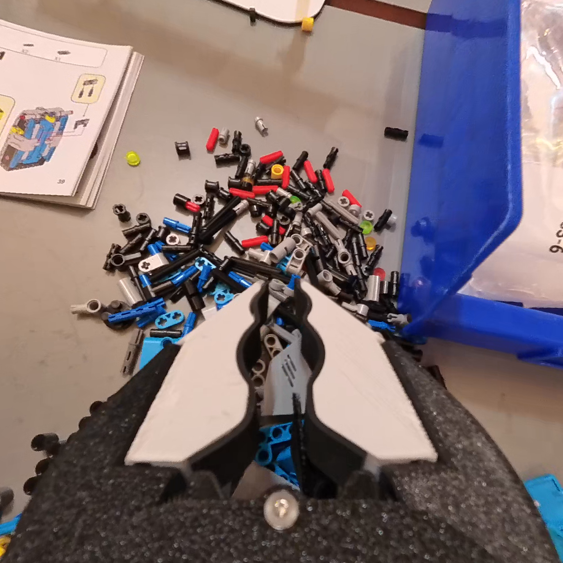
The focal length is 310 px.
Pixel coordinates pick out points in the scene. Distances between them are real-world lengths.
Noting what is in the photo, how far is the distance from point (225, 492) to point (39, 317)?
13.3 centimetres

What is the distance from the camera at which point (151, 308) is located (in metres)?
0.161

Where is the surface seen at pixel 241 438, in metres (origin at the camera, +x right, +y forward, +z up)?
(-0.009, 0.066, -0.036)

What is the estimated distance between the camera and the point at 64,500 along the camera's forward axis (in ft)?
0.173

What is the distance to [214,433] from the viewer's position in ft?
0.213

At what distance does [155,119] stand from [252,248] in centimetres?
11.5

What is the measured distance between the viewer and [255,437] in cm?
7.6

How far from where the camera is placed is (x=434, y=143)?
17.9 centimetres

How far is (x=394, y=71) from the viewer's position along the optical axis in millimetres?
256

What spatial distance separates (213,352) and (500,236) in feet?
0.300

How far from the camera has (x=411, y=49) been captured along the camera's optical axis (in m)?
0.266

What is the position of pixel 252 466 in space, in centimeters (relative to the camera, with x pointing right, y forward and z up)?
(-1.4, 13.3, -8.6)

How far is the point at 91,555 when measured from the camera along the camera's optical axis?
0.042 metres

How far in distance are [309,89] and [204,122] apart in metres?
0.082

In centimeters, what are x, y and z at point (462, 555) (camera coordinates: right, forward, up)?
(2.7, 4.1, -4.1)

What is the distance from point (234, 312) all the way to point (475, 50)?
0.157 metres

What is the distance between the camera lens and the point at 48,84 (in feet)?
0.710

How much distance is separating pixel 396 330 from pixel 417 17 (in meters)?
0.272
